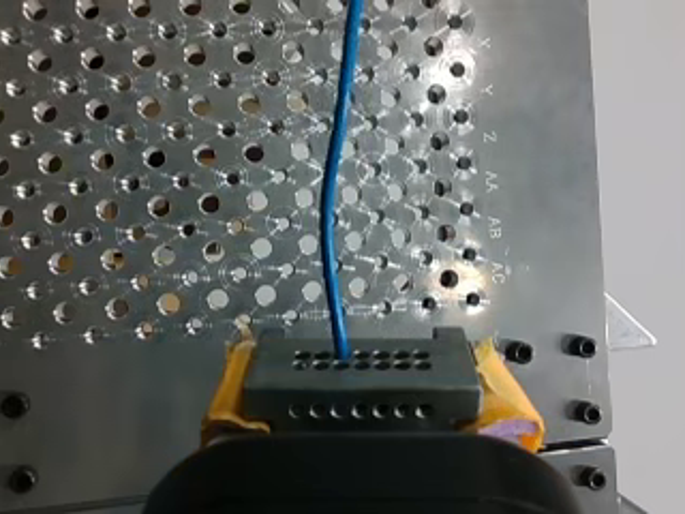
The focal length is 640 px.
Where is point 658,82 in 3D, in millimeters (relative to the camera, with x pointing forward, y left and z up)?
(308, -150, 83)

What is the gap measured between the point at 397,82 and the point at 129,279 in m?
0.139

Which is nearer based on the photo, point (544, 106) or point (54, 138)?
point (54, 138)

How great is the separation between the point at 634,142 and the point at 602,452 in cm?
14.6

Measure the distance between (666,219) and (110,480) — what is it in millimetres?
279

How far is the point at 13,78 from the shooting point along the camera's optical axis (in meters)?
0.258

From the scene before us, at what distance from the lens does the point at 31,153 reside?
259 mm

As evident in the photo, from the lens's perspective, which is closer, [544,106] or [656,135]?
[544,106]

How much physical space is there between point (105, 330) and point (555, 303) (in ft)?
0.635

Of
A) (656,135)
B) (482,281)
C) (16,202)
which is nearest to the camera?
(16,202)

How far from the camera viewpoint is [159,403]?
0.266 metres

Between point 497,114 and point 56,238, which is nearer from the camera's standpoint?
point 56,238

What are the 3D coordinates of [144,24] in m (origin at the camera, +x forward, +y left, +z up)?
(0.264, 0.080, 0.093)

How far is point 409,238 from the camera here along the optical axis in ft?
0.916

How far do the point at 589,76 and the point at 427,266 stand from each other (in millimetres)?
112

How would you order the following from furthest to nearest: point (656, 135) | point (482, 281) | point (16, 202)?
point (656, 135) > point (482, 281) > point (16, 202)

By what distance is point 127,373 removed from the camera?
0.868ft

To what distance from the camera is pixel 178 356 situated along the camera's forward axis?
0.267 m

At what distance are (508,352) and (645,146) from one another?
0.121 m

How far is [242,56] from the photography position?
0.899ft

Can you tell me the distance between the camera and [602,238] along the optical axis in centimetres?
30.8

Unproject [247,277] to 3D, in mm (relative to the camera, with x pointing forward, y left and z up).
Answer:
(270, 40, -9)

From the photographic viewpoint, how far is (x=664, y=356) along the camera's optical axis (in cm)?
31.5
